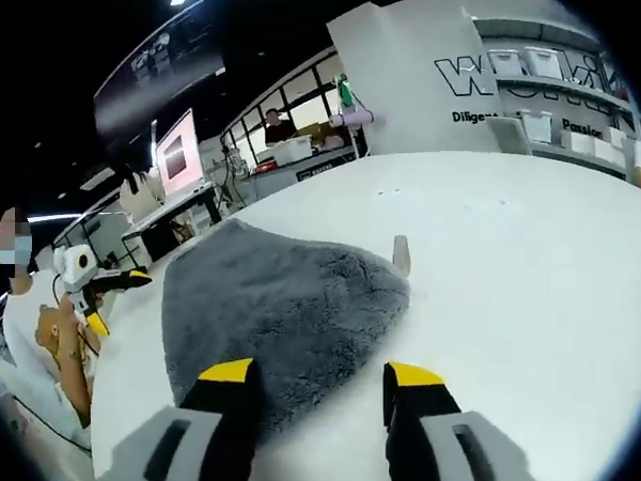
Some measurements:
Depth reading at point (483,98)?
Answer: About 148 centimeters.
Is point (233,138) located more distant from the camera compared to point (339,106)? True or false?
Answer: True.
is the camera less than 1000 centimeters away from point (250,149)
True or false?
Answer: True.
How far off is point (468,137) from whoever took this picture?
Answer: About 183 centimeters.
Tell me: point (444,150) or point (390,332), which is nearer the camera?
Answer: Point (390,332).
